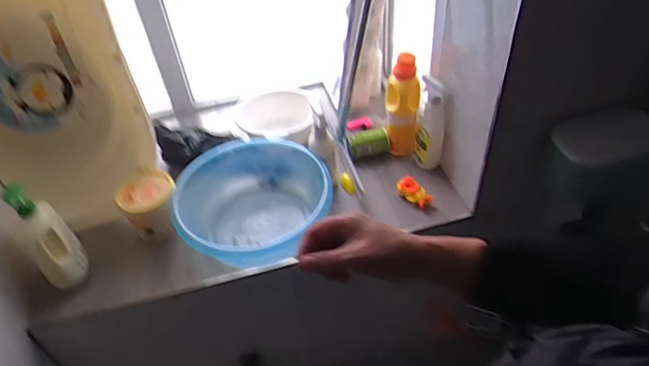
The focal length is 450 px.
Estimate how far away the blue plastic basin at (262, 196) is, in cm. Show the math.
Edge pixels: (172, 203), (332, 203)
True span ≈ 39.3 cm
Span in pixels = 332 - 172 = 160 px
Depth = focal length × true span / span in pixels = 450 × 39.3 / 160 = 110.5 cm
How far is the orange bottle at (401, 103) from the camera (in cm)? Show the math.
Edge pixels: (403, 52), (403, 156)
True span ≈ 27.9 cm
Span in pixels = 156 - 52 = 104 px
Depth = focal length × true span / span in pixels = 450 × 27.9 / 104 = 120.7 cm
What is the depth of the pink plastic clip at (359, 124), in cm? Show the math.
Edge pixels: (346, 126), (372, 122)
True span ≈ 8.1 cm
Span in pixels = √((372 - 346)² + (126 - 122)²) = 26 px
Depth = focal length × true span / span in pixels = 450 × 8.1 / 26 = 140.2 cm
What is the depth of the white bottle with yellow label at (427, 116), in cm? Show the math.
Edge pixels: (436, 79), (426, 169)
True span ≈ 23.5 cm
Span in pixels = √((436 - 426)² + (169 - 79)²) = 91 px
Depth = focal length × true span / span in pixels = 450 × 23.5 / 91 = 116.2 cm
